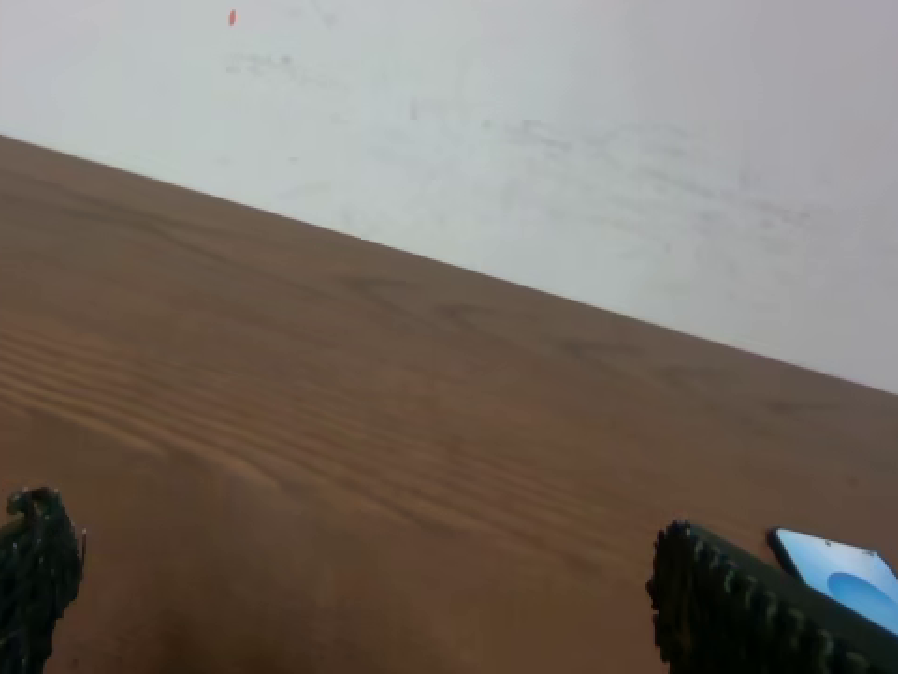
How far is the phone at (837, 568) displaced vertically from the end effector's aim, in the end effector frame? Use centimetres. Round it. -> 21 centimeters down
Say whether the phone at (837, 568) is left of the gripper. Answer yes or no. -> No
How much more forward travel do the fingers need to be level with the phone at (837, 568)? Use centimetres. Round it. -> 19 centimeters
